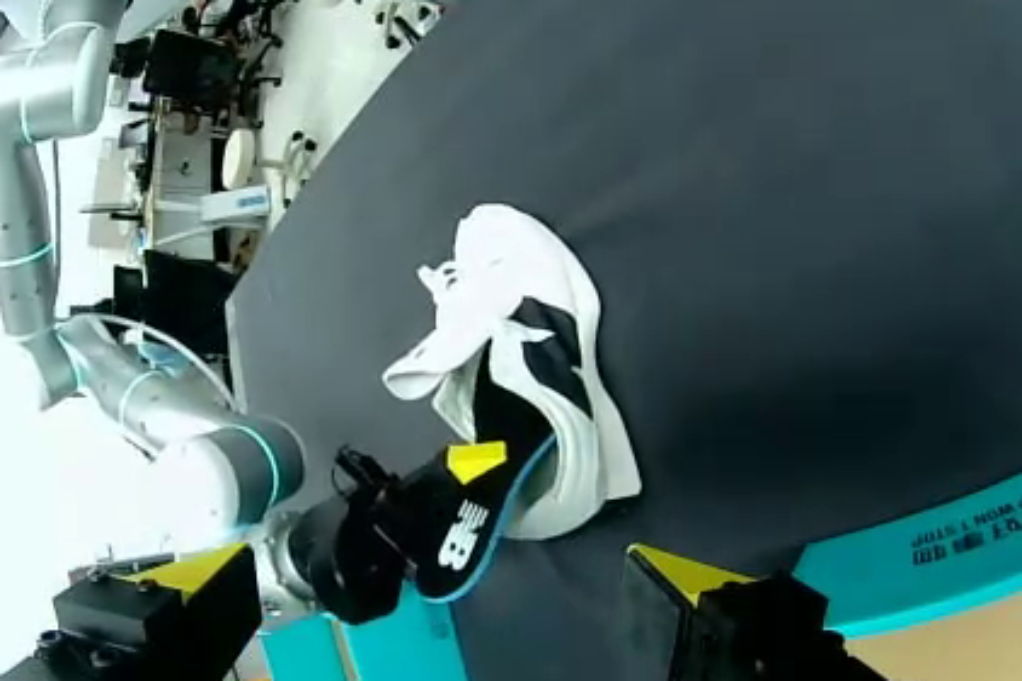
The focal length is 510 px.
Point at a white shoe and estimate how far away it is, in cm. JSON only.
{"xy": [512, 294], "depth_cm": 39.2}
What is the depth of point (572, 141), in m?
0.416
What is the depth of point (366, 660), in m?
0.474
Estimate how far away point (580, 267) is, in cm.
40.9
